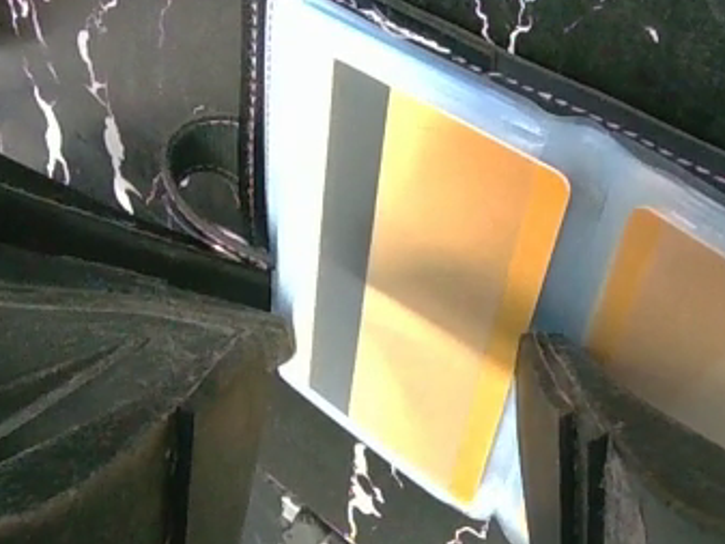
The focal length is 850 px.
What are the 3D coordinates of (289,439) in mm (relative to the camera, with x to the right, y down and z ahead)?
(-20, 47, 243)

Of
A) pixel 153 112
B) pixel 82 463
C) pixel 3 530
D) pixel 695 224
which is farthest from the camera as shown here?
pixel 153 112

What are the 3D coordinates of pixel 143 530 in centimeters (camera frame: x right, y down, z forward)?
(-2.0, 2.4, 8.0)

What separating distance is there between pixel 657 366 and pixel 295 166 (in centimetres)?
7.9

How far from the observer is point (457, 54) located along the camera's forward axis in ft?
0.45

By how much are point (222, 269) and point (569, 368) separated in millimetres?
94

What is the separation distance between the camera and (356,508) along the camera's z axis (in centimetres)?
23.6

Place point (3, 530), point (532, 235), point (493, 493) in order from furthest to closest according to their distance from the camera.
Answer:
point (493, 493) > point (532, 235) > point (3, 530)

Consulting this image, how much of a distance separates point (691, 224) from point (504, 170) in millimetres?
31

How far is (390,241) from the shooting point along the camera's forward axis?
15.7 centimetres

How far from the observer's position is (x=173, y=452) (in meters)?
0.09

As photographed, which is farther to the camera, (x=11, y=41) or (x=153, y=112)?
(x=11, y=41)

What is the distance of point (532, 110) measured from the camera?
0.13 metres

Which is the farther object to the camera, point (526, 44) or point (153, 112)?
point (153, 112)

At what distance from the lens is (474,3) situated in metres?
0.13

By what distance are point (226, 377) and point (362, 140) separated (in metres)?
0.05

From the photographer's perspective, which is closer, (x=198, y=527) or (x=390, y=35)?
(x=198, y=527)

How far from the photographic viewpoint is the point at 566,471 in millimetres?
105

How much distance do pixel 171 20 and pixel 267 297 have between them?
66 millimetres

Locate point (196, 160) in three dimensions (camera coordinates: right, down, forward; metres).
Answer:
(-0.040, -0.027, 0.208)

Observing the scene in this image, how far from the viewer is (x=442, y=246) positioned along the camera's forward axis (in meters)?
0.15

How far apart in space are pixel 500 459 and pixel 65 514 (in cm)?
10.8

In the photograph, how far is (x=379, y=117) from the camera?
5.68 inches
